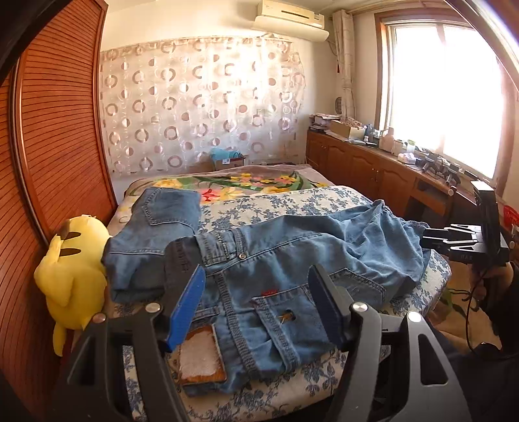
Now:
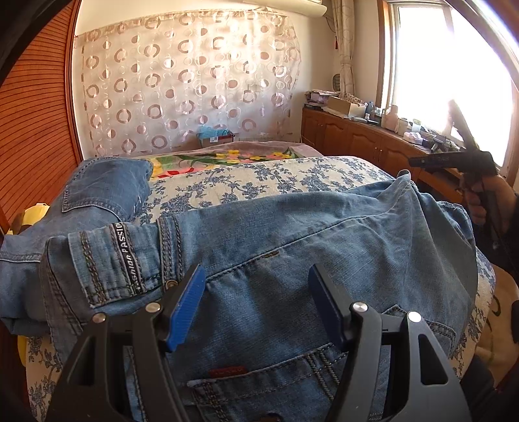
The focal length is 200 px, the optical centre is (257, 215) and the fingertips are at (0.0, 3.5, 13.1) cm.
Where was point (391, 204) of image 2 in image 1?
[365, 224]
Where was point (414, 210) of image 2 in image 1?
[380, 231]
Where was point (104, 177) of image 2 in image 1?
[177, 203]
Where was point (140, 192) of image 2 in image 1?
[198, 214]
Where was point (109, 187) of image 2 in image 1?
[184, 211]
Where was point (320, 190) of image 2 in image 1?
[314, 214]
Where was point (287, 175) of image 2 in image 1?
[292, 203]
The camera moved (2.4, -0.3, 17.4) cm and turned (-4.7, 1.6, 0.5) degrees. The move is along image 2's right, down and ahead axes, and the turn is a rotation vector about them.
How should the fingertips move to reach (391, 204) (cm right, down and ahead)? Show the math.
Same point in image 1: (365, 224)
Lens distortion: too large to triangulate
Depth by eye ~ 21.8 cm
Right of the camera ~ 17.4 cm
Down from the camera ~ -1.5 cm
From the fingertips = (right, down, depth) - fingertips = (17.4, -1.5, 21.8) - (0.0, 3.5, 13.1) = (17.4, -5.0, 8.7) cm
Would the fingertips close on that exact spot? no
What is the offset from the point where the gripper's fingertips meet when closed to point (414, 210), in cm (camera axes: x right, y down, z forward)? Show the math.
Same point in image 1: (380, 231)
Lens distortion: too large to triangulate
Depth by eye ~ 19.1 cm
Right of the camera ~ 19.3 cm
Down from the camera ~ -0.6 cm
From the fingertips = (right, down, depth) - fingertips = (19.3, -0.6, 19.1) - (0.0, 3.5, 13.1) = (19.3, -4.1, 6.0) cm
Would the fingertips close on that exact spot? no
